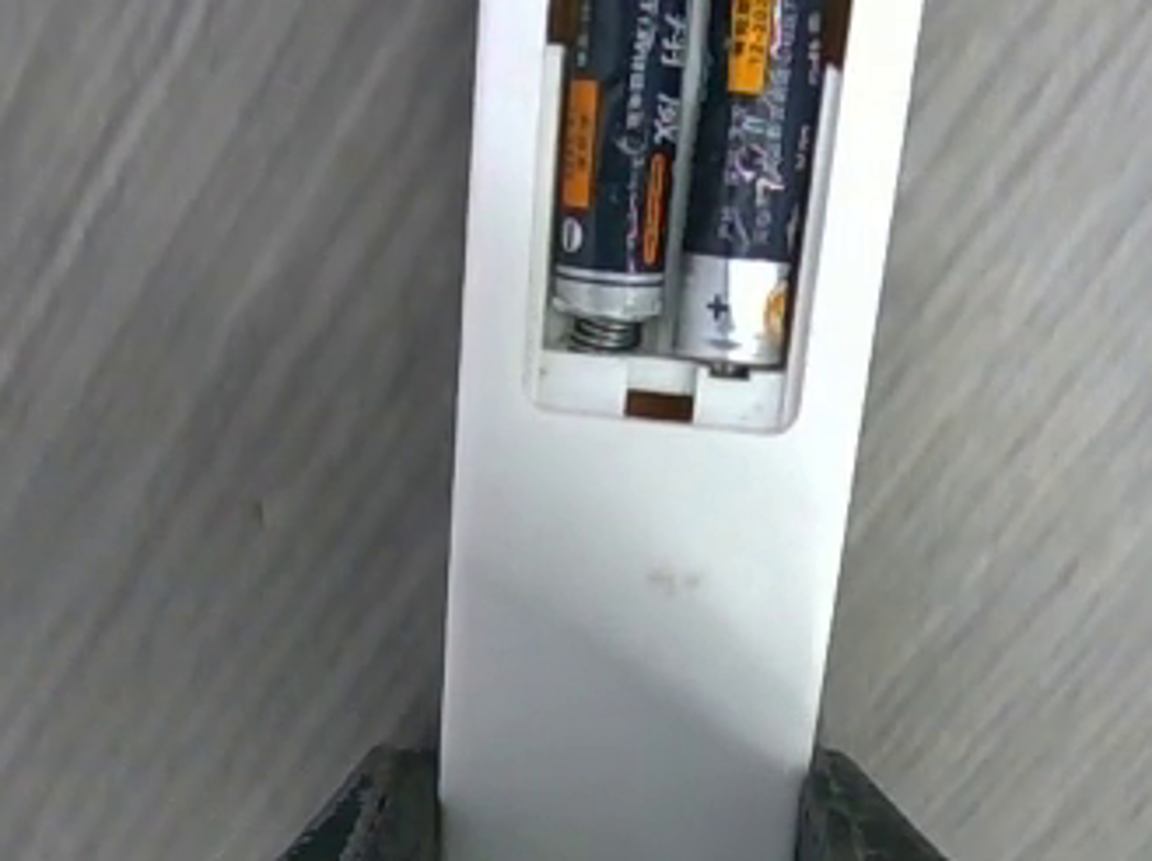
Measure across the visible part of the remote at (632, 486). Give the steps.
True size ≈ 3.5 cm
Endpoints: (451, 476), (850, 498)
Size in pixels = sqrt((850 - 451)^2 + (498 - 476)^2) = 400 px
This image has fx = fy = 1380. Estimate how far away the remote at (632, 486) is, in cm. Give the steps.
Depth = focal length * true size / size in pixels = 1380 * 3.5 / 400 = 12.1 cm
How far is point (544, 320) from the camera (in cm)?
11.7
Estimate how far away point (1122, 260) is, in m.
0.13
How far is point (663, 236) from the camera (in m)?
0.12
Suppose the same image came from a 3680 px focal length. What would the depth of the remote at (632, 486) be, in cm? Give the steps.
Depth = focal length * true size / size in pixels = 3680 * 3.5 / 400 = 32.2 cm
